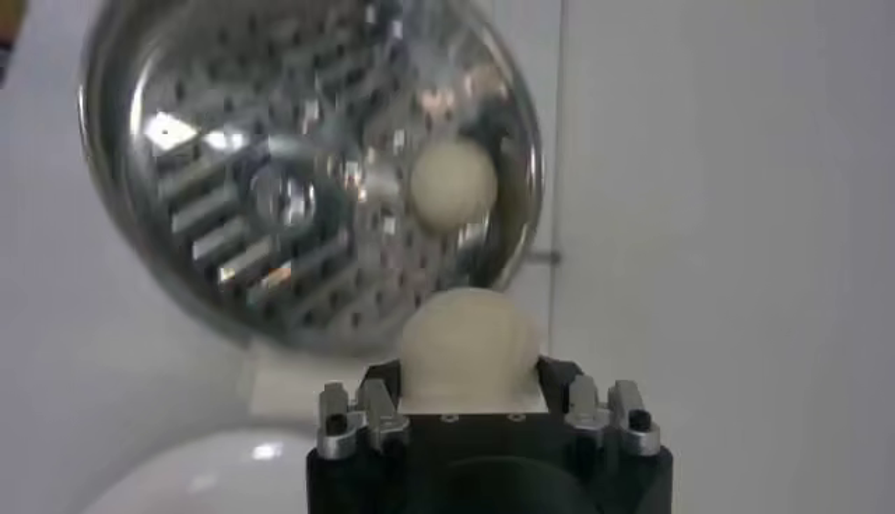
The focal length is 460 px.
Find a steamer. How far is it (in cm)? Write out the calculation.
Location: (168, 224)
Endpoints: (94, 178), (541, 178)
Size in the image = 541 - 94 = 447 px
True size: about 28.7 cm
Depth = focal length * true size / size in the image = 460 * 28.7 / 447 = 29.5 cm
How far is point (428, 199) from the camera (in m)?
0.367
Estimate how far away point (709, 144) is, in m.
0.470
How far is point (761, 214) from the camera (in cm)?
42.8
